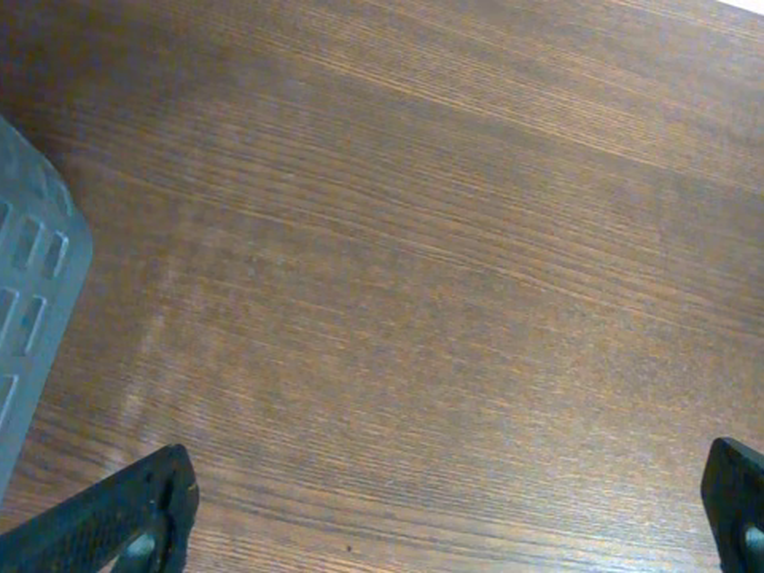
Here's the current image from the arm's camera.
need to line up on the grey crate at [15, 228], how much each way
Use centimetres. Format: JSON Count left and down as positive.
Answer: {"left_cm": 18, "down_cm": 0}
fingertips to the grey crate at [15, 228], forward component along the approach axis only? Use centimetres. Format: JSON
Answer: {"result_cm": 13}
